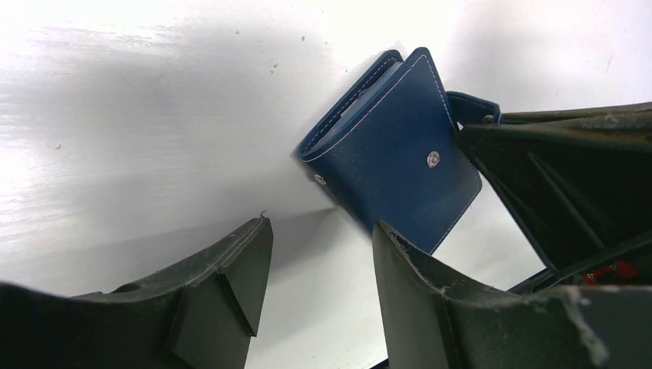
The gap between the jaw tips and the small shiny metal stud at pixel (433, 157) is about 3 in.
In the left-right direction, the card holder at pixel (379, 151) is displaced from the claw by 1 in right.
